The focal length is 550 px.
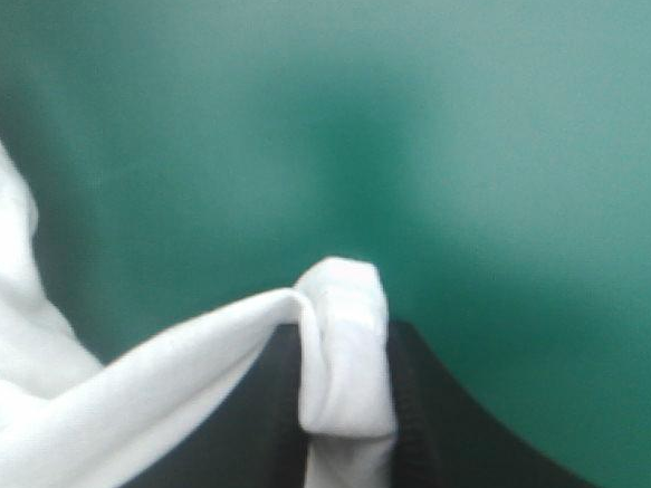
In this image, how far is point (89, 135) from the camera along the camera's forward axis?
0.360 feet

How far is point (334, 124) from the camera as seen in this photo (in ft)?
0.351

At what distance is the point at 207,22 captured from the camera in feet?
0.338

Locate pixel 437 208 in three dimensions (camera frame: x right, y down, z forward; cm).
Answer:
(2.2, -0.7, 11.0)

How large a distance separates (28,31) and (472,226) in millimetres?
94

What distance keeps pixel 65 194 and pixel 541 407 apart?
4.32 inches

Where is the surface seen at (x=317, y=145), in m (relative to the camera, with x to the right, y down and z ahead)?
(-0.002, -0.019, 0.108)

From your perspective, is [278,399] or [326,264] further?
[326,264]

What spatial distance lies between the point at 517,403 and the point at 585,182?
5.0 centimetres

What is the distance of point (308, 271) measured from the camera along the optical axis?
0.384 ft

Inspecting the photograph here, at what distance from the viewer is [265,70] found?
0.343ft

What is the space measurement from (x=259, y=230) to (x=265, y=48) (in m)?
0.036

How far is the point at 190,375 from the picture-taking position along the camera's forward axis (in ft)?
0.373

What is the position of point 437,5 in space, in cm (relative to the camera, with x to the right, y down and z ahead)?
(2.1, -4.4, 10.0)

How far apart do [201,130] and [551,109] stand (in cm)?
6.8

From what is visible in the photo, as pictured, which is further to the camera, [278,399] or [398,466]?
[398,466]

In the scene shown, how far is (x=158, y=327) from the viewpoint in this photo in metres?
0.121

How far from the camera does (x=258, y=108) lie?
4.20 inches

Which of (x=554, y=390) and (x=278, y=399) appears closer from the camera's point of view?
(x=278, y=399)

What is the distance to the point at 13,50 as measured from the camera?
106 millimetres

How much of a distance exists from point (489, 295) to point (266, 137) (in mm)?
56
